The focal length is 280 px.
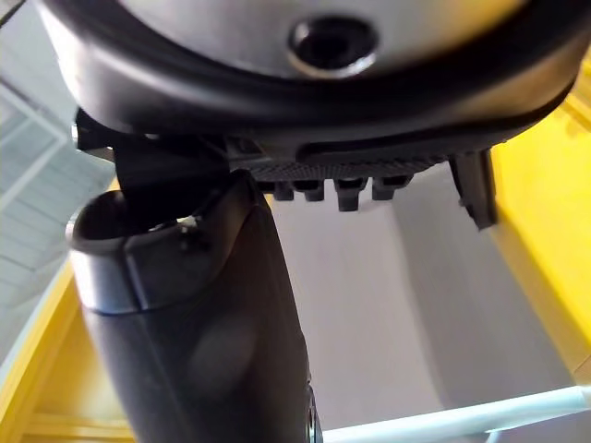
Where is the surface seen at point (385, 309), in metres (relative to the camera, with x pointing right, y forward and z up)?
(0.169, 0.560, -0.167)

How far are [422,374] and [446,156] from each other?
0.528 metres

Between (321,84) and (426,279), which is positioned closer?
(321,84)

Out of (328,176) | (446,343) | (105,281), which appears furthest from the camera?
(446,343)

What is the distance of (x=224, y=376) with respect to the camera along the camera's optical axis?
0.061m

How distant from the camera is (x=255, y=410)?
68mm

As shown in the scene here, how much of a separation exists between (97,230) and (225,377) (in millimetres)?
41

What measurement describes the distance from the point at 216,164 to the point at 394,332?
1.819ft

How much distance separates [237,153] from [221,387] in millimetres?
52

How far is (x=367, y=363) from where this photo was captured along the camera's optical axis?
1.721ft

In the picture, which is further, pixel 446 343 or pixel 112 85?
pixel 446 343

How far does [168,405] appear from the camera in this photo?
0.191ft

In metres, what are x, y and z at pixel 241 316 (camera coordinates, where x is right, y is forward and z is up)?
(-0.013, 0.061, -0.020)

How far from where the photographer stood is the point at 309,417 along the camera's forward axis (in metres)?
0.114

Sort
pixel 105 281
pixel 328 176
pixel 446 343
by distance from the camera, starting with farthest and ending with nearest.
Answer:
pixel 446 343 > pixel 328 176 > pixel 105 281

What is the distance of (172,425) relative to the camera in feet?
0.197

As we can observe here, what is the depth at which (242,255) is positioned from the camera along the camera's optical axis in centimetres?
6.2

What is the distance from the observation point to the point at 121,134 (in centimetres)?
6.1

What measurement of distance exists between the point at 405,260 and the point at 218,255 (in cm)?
59.7

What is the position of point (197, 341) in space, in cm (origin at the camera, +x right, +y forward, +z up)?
(-2.1, 5.6, -2.3)

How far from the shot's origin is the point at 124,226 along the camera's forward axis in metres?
0.061

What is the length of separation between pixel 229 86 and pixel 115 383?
0.063 meters
